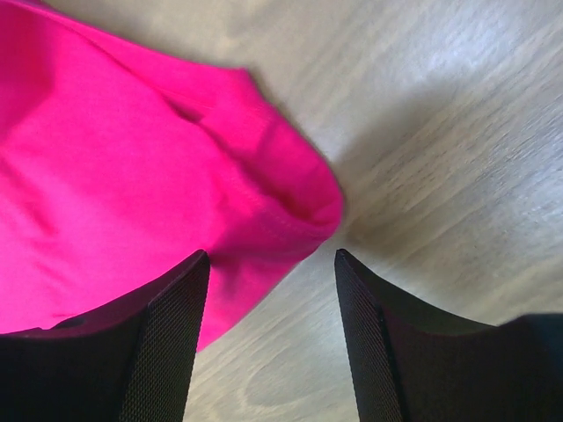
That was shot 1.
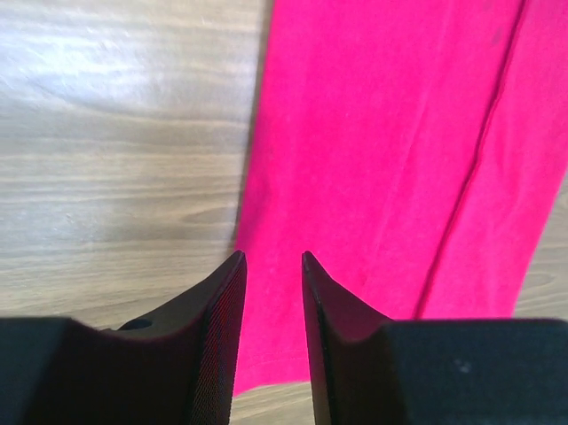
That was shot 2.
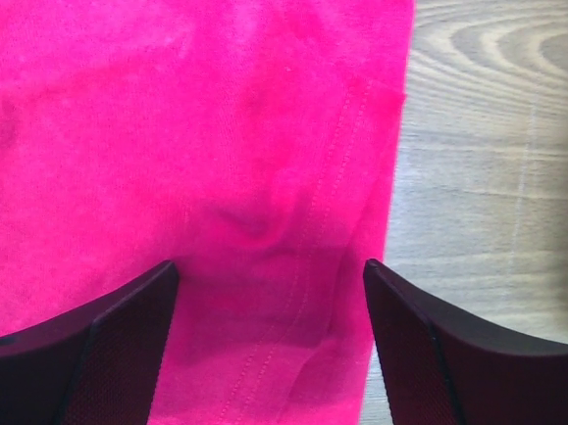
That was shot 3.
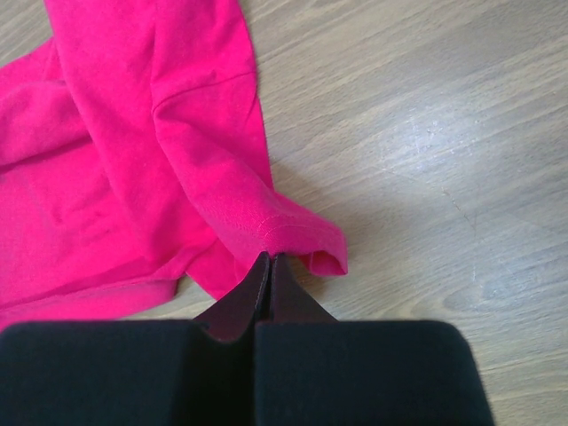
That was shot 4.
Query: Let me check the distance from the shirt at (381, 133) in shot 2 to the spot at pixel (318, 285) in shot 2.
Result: ~5.8 inches
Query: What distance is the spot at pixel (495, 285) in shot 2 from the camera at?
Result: ~11.4 inches
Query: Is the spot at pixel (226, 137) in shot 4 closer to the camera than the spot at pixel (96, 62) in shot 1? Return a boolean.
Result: false
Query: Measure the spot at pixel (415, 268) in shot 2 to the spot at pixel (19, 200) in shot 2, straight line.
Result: ~9.8 inches
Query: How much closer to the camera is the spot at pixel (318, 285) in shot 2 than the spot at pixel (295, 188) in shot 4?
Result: 5.3 inches
